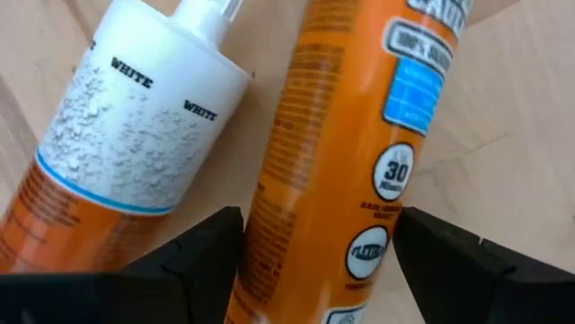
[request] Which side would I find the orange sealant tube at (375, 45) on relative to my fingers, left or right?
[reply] That's right.
